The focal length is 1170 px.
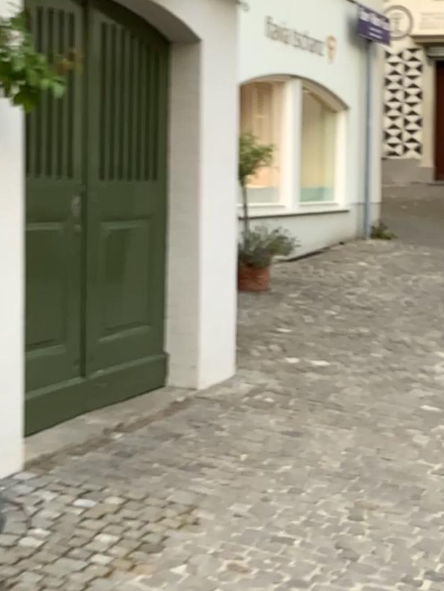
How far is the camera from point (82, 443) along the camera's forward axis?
5.01m

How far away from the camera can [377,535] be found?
163 inches

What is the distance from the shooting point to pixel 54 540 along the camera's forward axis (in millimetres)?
3922

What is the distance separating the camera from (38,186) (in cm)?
470

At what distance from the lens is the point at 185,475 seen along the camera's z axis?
4680mm

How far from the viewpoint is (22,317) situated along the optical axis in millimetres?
4510
